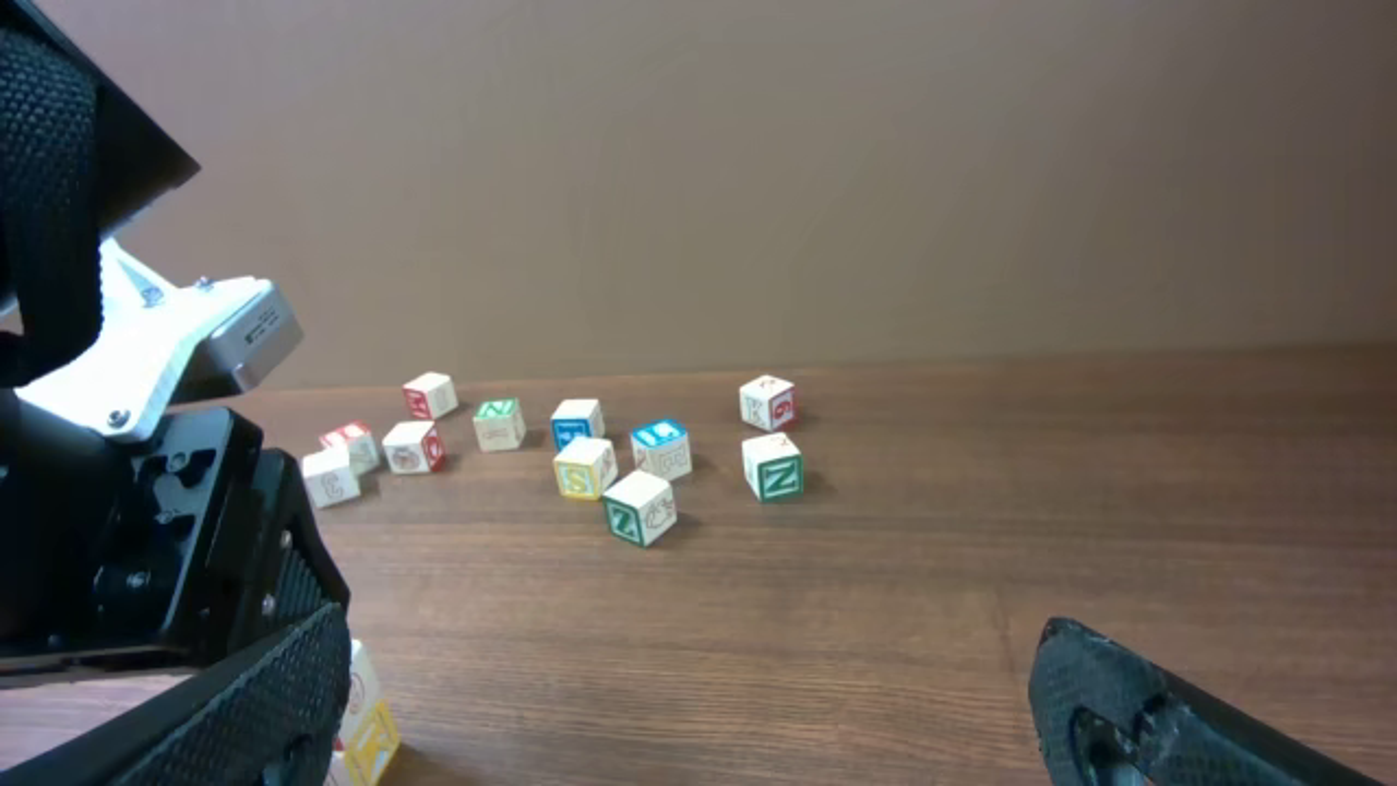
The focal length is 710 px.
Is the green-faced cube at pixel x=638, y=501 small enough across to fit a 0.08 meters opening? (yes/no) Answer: yes
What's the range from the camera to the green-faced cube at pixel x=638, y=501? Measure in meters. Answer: 0.412 meters
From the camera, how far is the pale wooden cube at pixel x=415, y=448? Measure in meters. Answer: 0.521 meters
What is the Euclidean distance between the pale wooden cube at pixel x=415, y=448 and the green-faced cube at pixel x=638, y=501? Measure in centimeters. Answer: 20.5 centimeters
